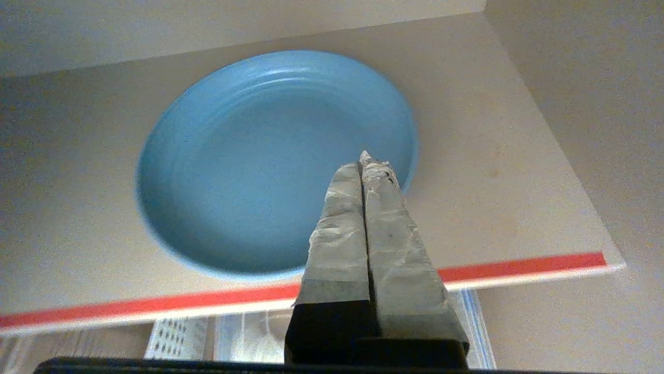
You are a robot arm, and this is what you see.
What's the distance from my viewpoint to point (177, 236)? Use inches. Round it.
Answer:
9
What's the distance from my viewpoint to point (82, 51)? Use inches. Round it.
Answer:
14
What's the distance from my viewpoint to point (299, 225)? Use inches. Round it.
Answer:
9
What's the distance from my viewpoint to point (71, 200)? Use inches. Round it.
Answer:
10
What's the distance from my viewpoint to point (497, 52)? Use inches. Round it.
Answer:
12
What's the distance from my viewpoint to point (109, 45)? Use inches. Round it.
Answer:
14
